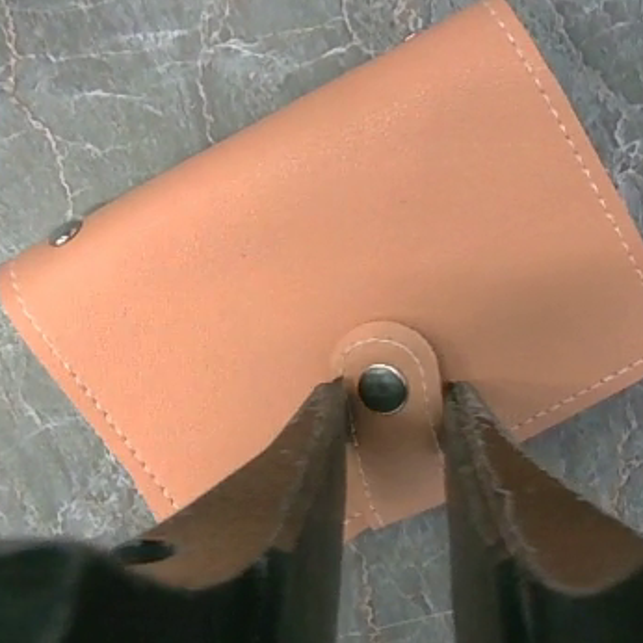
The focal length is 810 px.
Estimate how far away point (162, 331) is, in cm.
14.8
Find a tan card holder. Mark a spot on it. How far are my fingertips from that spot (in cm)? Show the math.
Where the fingertips would meet: at (394, 398), depth: about 15.0 cm
Tan card holder: at (398, 231), depth: about 14.5 cm
Forward = object depth - fingertip depth = 14.5 - 15.0 = -0.5 cm
Right of the fingertips: about 0.1 cm
Down from the fingertips: about -3.0 cm
Distance = sqrt(forward^2 + right^2 + down^2) = sqrt((-0.5)^2 + 0.1^2 + (-3.0)^2) = 3.0 cm
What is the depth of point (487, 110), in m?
0.14
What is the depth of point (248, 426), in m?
0.15
